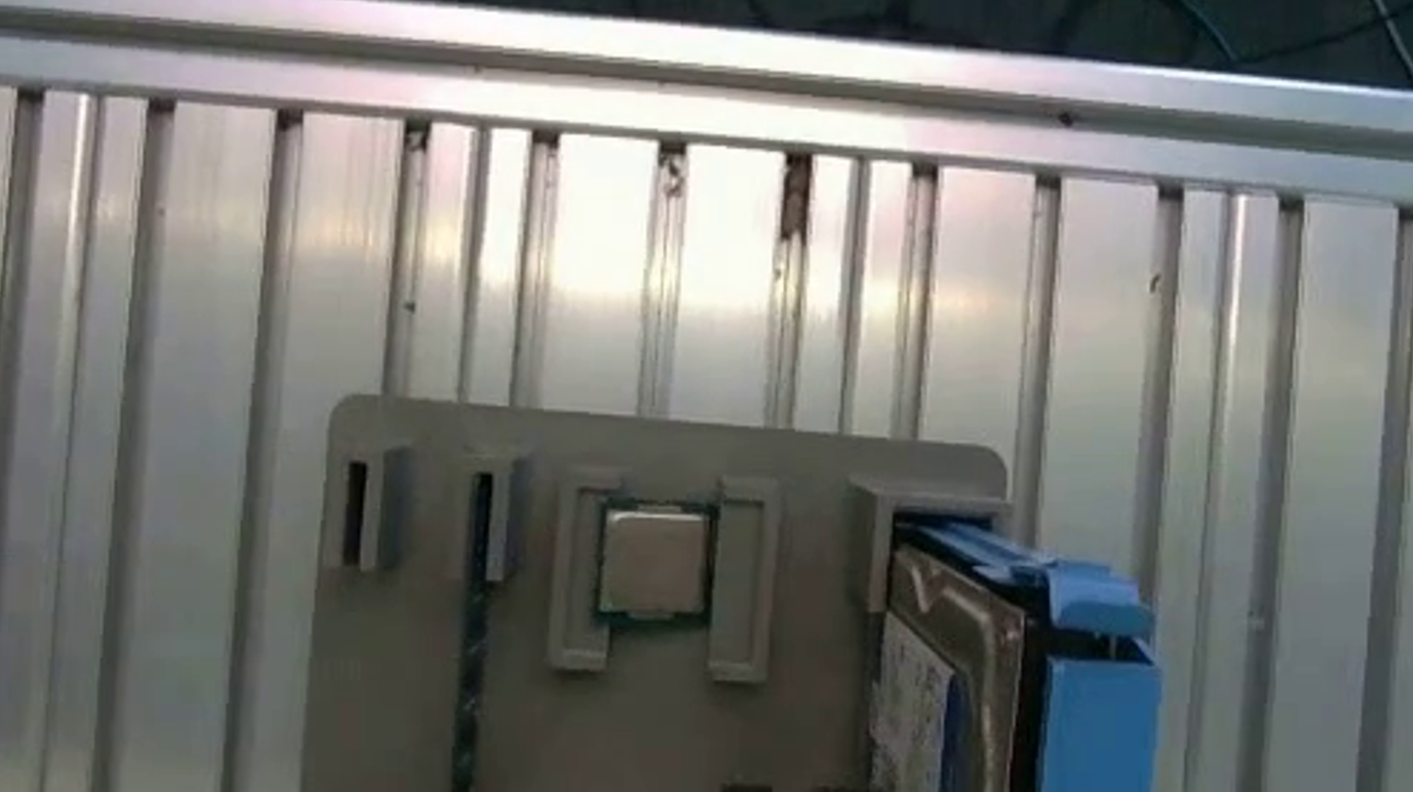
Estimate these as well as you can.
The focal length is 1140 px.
Prompt: Trimming the picture strip by strip from its bottom, does the disk survive longer than the processor chip at pixel x=653, y=558?
Response: no

Prompt: Moving rightward in the image from the processor chip at pixel x=653, y=558, is the gripper heading away from or toward the disk?
Response: toward

Prompt: A point further along the ray from the processor chip at pixel x=653, y=558 past the disk lies on which side of the disk, right or left?
Response: right

